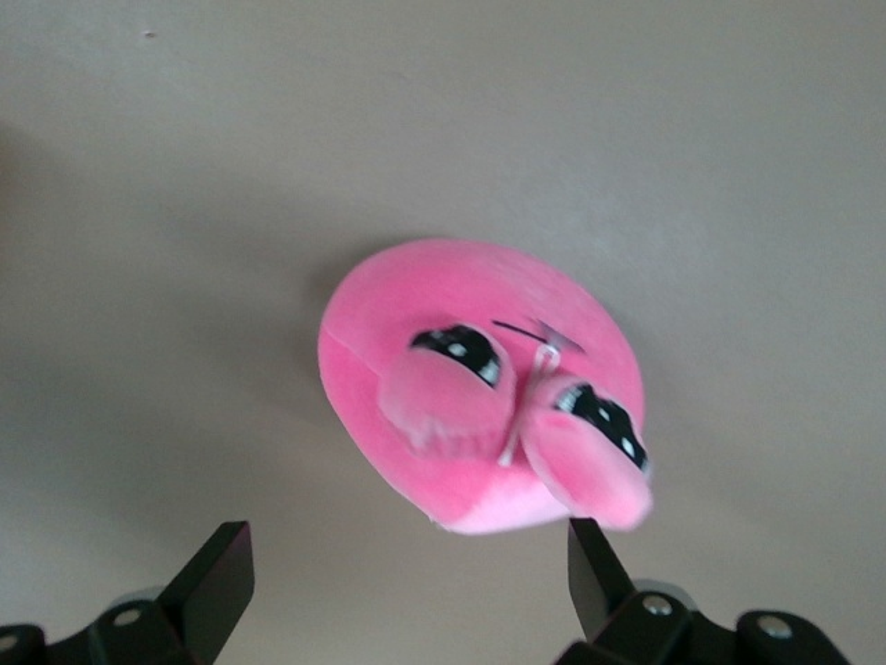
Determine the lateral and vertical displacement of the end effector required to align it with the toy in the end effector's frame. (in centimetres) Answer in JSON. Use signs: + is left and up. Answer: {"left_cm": -2.3, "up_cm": 4.2}
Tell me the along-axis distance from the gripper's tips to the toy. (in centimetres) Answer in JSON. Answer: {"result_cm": 3.2}
